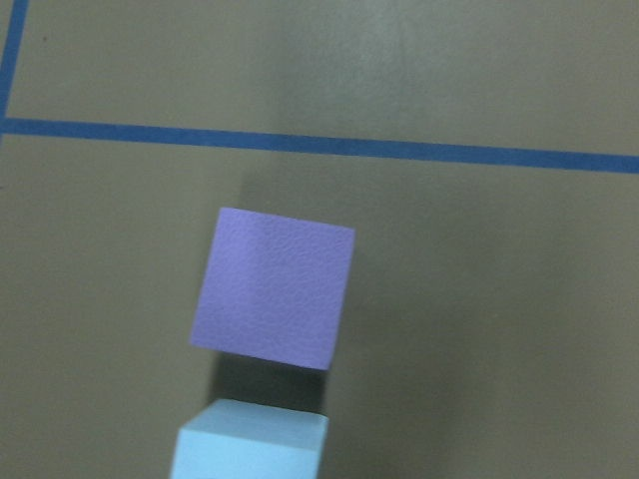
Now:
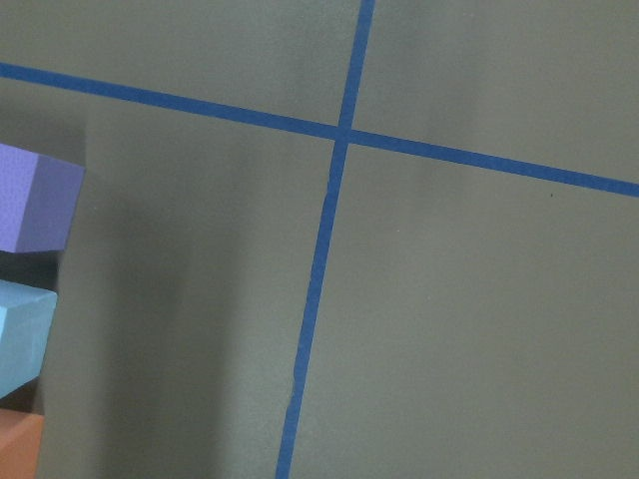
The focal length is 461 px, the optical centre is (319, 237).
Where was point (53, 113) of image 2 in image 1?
[308, 183]
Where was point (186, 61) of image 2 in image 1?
[464, 103]
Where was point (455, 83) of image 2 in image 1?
out of view
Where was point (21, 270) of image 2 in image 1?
[281, 390]
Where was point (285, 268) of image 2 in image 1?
[638, 359]
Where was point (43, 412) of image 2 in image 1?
out of view
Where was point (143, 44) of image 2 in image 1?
[409, 90]
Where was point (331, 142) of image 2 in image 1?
out of view
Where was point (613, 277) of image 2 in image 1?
out of view
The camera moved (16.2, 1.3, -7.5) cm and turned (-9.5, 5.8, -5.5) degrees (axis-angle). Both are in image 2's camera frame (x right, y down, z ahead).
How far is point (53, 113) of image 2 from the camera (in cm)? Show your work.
In image 1: (308, 183)
Lens distortion: small
Without the rotation = (308, 183) rotated by (9.5, -5.8, 5.5) degrees = (269, 99)
Shift in x = 269 − 53 = 216 px
Pixels from centre = 269 − 319 = -50 px
Depth = (focal length × move right − pixels from centre × move ahead) / shift = (461 × 16.2 − (-50) × (-7.5)) / 216 = (7468.2 − 375) / 216 = 7093.2 / 216 = 32.8 cm
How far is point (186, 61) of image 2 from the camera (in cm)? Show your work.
In image 1: (464, 103)
Lens distortion: small
Without the rotation = (464, 103) rotated by (9.5, -5.8, 5.5) degrees = (438, 34)
Shift in x = 438 − 186 = 252 px
Pixels from centre = 438 − 319 = 119 px
Depth = (focal length × move right − pixels from centre × move ahead) / shift = (461 × 16.2 − 119 × (-7.5)) / 252 = (7468.2 − (-892.5)) / 252 = 8360.7 / 252 = 33.2 cm
